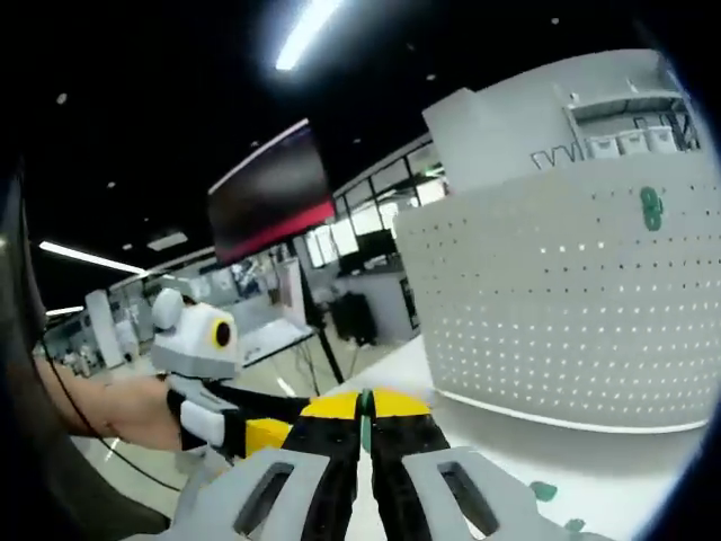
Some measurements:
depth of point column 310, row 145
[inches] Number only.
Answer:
23.9
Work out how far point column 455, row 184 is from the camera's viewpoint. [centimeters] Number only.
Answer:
259.2
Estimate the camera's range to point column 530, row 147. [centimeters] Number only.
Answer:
182.8
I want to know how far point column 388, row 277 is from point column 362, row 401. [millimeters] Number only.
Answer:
2514
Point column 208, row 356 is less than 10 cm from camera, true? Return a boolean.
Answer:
false
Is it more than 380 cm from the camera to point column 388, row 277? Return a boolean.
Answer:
false
